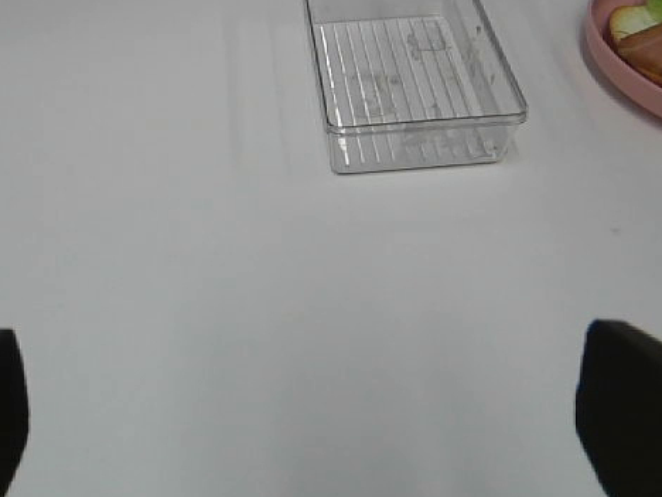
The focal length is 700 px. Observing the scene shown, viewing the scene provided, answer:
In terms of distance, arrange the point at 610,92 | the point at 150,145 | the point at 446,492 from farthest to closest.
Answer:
1. the point at 610,92
2. the point at 150,145
3. the point at 446,492

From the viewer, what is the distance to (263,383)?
1.259ft

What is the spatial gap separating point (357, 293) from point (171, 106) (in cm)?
21.1

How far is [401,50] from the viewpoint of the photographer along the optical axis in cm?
56.0

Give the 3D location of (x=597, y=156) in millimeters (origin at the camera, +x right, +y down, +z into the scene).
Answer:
(184, -64, 491)

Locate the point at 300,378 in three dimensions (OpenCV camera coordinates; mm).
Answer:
(-17, 70, 385)

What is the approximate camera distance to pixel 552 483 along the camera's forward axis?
0.357 meters

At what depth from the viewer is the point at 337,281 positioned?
42.5 centimetres

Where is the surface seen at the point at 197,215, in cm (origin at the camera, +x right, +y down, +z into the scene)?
(-8.7, -2.1, 45.2)

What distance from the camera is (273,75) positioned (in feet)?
1.766

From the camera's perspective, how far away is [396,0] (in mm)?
576

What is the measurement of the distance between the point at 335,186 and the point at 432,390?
0.154 metres

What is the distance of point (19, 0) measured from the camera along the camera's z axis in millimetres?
589

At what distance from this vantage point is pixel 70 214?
0.450m

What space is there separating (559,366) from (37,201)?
337mm

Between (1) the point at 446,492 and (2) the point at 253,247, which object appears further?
(2) the point at 253,247

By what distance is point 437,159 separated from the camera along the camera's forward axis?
478mm

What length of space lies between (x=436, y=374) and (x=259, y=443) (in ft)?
0.333

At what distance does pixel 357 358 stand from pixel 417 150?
155 mm

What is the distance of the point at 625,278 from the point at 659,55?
7.51 inches

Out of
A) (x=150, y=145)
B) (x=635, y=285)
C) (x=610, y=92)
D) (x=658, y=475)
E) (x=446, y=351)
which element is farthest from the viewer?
(x=610, y=92)

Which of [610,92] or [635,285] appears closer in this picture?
[635,285]

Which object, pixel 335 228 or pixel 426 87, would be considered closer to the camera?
pixel 335 228
